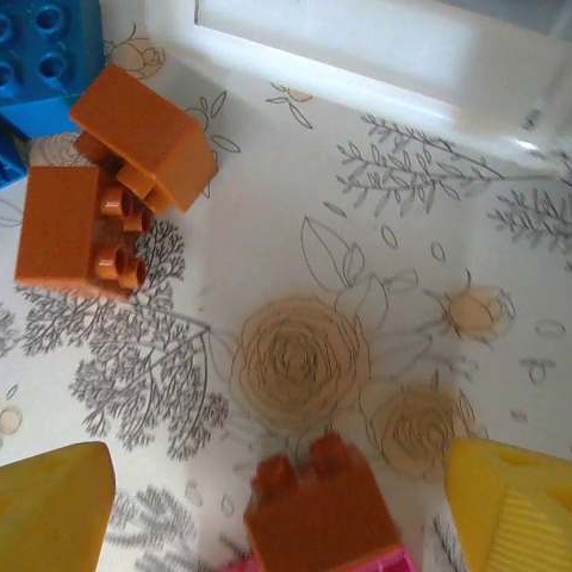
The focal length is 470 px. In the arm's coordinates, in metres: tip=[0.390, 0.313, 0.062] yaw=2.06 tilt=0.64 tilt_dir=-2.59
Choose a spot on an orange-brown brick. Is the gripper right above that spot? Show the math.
Orange-brown brick: pixel (321, 513)
Where the gripper would land: (286, 437)
Gap right in the image ≈ 0.008 m
Gap up in the image ≈ -0.012 m
Image right, in the arm's axes = (cos(yaw), sin(yaw)) = (cos(2.06), sin(2.06)) = (-0.470, 0.883)
Image up, in the arm's axes = (-sin(yaw), cos(yaw)) = (-0.883, -0.470)
Move = gap right × image right + gap up × image up = 0.008 × (-0.470, 0.883) + (-0.012) × (-0.883, -0.470) = (0.007, 0.013) m
Target = tip + move = (0.390, 0.313) + (0.007, 0.013) = (0.397, 0.326) m
Distance to move = √(0.007² + 0.013²) = 0.015 m
Lined up (within 0.02 m)? 0.015 < 0.02, so yes
